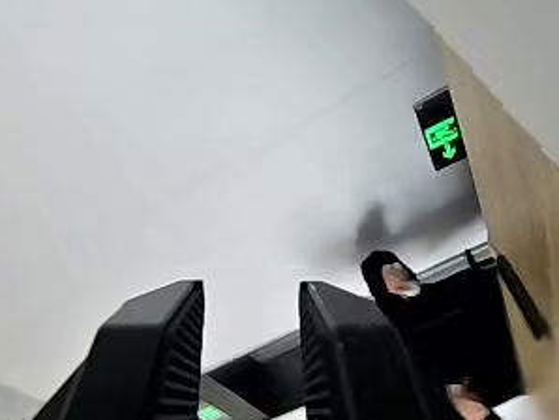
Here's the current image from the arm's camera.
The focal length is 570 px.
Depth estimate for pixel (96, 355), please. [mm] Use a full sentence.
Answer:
Pixel (96, 355) lies at roughly 68mm from the camera.
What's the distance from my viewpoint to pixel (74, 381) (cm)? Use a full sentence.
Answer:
In camera coordinates, pixel (74, 381) has a depth of 6.6cm.
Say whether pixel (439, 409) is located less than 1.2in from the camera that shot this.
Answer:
no
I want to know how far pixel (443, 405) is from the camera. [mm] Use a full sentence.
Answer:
Looking through the camera, pixel (443, 405) is about 66mm away.
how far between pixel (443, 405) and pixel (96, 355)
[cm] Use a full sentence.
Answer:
The estimated distance from pixel (96, 355) to pixel (443, 405) is 4.2cm.
